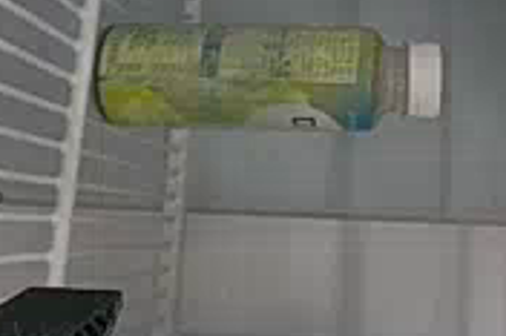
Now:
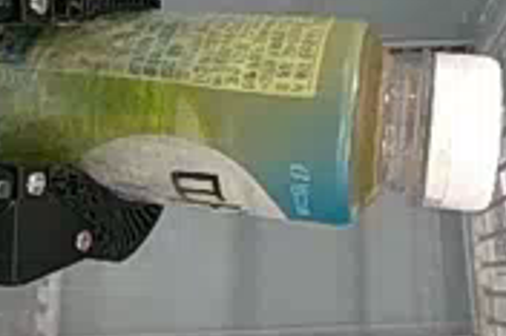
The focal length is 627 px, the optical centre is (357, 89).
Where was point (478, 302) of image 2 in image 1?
out of view
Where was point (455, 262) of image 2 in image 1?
out of view
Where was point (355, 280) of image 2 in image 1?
[441, 171]
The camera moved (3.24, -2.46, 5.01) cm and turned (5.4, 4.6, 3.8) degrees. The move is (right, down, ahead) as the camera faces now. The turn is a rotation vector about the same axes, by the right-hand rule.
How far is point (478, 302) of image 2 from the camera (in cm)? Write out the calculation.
In image 1: out of view, so can't triangulate
Depth ≈ 39.4 cm
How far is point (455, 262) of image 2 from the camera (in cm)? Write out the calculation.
In image 1: out of view, so can't triangulate
Depth ≈ 42.2 cm
